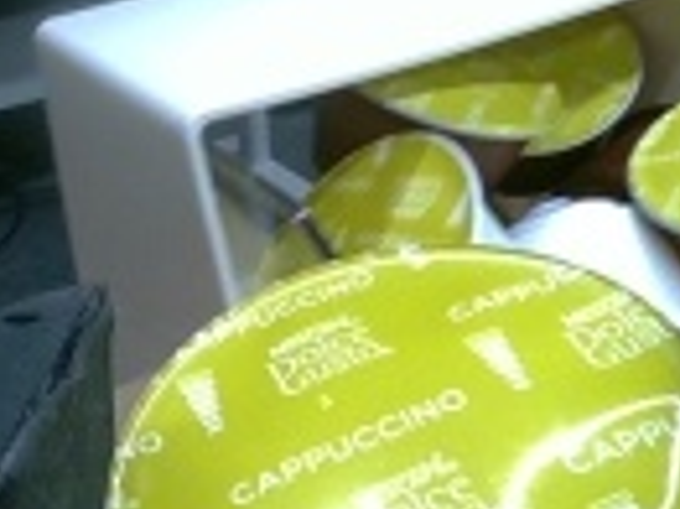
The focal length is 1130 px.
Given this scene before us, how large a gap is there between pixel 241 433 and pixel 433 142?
0.383 feet

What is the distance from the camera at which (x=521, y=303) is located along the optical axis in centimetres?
10.1

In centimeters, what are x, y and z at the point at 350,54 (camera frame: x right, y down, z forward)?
(0.2, -3.5, 20.2)

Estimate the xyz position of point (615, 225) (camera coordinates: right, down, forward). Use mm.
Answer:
(51, -5, 214)

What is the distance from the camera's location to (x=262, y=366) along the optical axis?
10.3cm

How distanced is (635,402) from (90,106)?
146 millimetres

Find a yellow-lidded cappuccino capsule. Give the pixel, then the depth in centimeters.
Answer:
(423,480), 8.9 centimeters

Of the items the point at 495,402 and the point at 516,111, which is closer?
the point at 495,402

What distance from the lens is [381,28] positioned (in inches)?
8.42

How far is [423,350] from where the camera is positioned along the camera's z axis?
99mm

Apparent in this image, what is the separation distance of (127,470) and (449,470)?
28 mm

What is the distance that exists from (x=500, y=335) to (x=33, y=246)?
5.907ft

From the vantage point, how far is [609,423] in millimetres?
90

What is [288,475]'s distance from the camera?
9.2 centimetres

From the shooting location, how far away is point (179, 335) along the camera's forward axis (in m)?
0.213

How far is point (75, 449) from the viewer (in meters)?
0.084

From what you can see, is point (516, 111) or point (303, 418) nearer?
point (303, 418)
